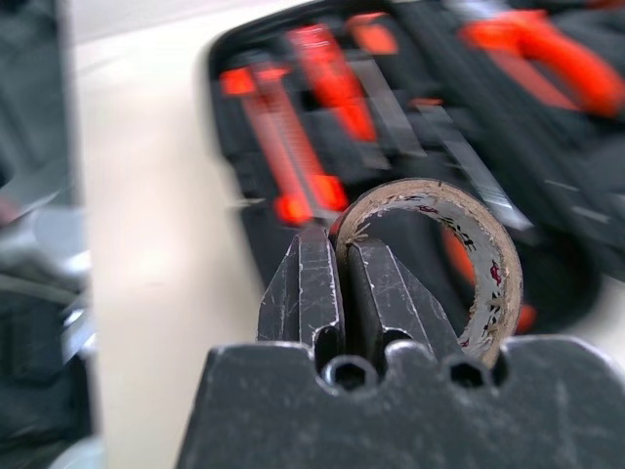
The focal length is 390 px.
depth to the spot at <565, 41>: 9 inches.
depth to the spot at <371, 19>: 10 inches.
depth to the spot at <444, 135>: 8 inches.
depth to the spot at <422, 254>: 7 inches.
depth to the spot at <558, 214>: 7 inches.
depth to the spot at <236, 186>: 8 inches.
